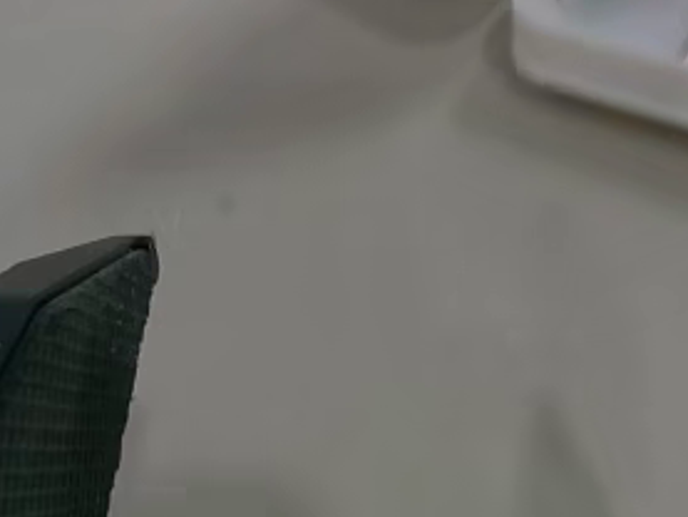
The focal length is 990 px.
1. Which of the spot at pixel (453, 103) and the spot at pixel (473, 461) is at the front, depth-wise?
The spot at pixel (473, 461) is the nearer one.
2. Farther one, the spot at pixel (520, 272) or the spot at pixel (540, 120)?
The spot at pixel (540, 120), it's more distant.
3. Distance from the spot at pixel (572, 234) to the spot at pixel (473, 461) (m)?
My estimate is 0.061 m.
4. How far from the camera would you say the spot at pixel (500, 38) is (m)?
0.267 m, roughly.
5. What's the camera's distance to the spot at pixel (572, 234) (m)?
Somewhere near 0.211 m.
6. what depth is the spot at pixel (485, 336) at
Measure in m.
Approximately 0.194 m.
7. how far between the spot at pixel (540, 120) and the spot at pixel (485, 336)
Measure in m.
0.072 m or so.
